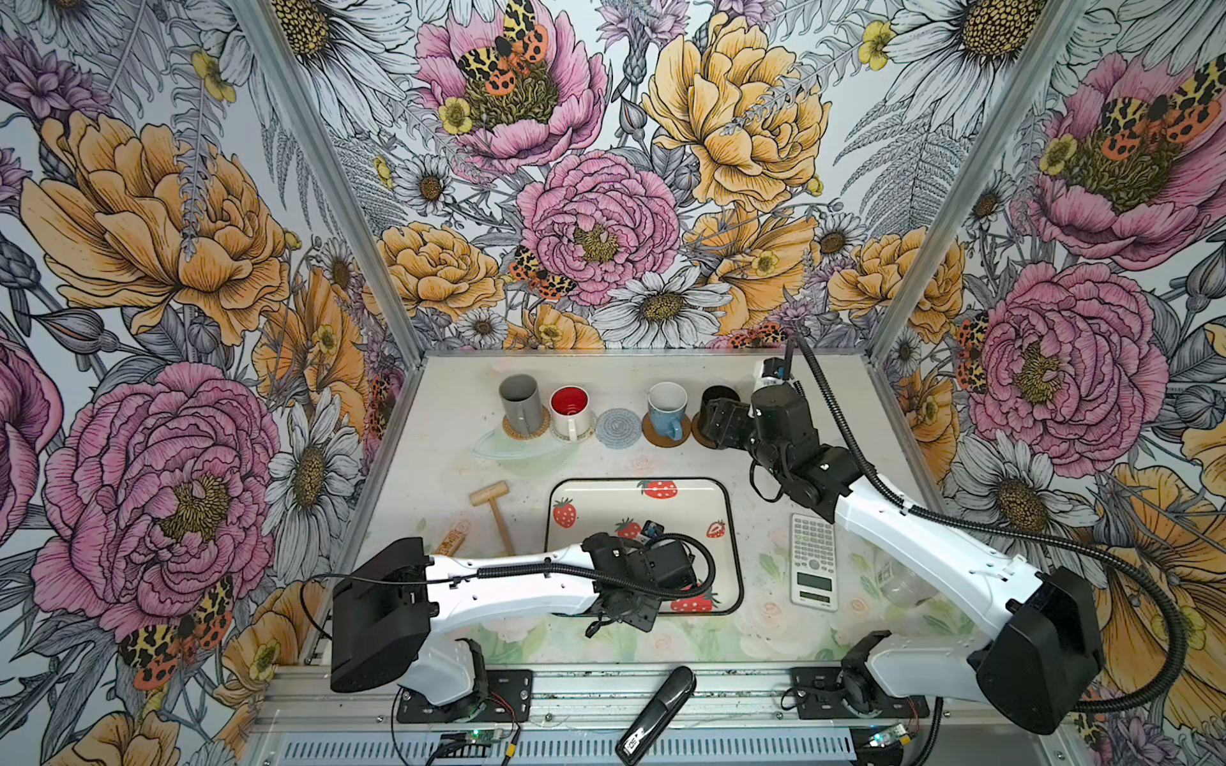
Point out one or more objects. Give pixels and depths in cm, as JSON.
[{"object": "scratched brown wooden coaster", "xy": [695, 423], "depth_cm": 108.9}, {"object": "white calculator", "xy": [814, 574], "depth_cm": 86.5}]
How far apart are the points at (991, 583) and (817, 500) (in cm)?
17.6
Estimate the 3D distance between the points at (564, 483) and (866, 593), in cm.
59.2
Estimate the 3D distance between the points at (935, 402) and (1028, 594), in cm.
73.5
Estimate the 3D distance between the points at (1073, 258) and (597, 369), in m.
0.92
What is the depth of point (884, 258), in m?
1.09
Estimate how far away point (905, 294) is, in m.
1.13
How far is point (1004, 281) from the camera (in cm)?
87.2
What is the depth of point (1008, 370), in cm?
86.2
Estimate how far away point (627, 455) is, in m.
1.05
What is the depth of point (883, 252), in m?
1.08
